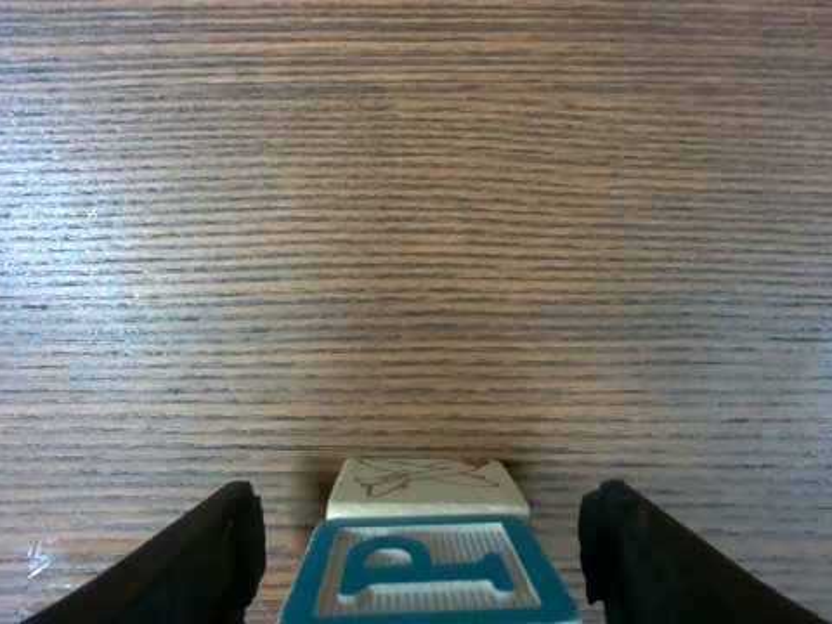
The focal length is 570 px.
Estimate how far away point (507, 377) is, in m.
0.11
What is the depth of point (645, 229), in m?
0.11
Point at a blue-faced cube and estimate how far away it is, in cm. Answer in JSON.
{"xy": [420, 571], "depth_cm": 6.9}
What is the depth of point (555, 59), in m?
0.11
